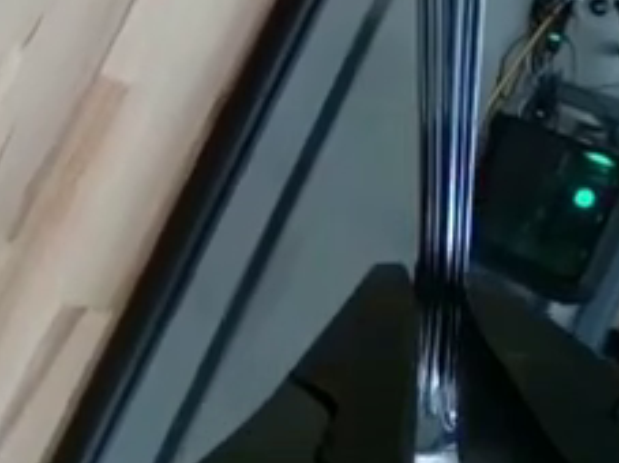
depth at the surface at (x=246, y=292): 222.2 centimeters
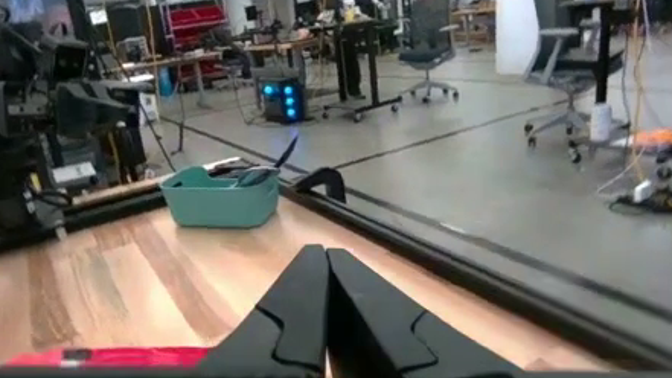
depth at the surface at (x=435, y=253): 51.0 centimeters
